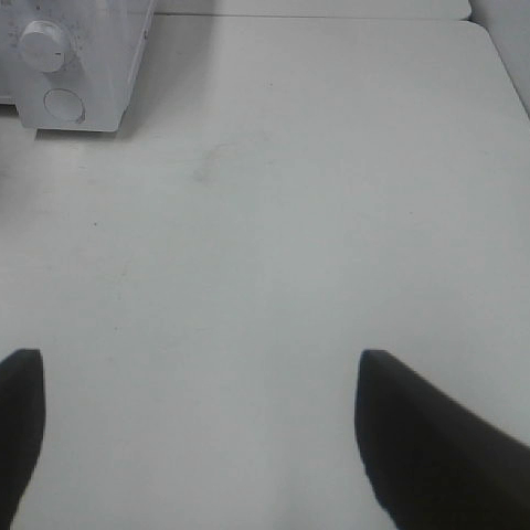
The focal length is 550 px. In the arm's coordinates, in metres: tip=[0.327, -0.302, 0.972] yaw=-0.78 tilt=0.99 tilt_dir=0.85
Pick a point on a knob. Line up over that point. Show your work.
Knob: at (43, 43)
Spot straight below the gripper: below the picture
Gap right in the picture ≈ -0.130 m
Gap up in the picture ≈ 0.334 m
Picture right, in the arm's axes = (cos(yaw), sin(yaw)) = (cos(-0.78), sin(-0.78)) = (0.711, -0.703)
Picture up, in the arm's axes = (-sin(yaw), cos(yaw)) = (0.703, 0.711)
Move = gap right · picture right + gap up · picture up = -0.130 · (0.711, -0.703) + 0.334 · (0.703, 0.711) = (0.142, 0.329) m
Target = tip + move = (0.327, -0.302) + (0.142, 0.329) = (0.469, 0.027) m
Distance to move = √(0.142² + 0.329²) = 0.358 m
Already lined up (within 0.02 m)? 0.358 ≥ 0.02, so no
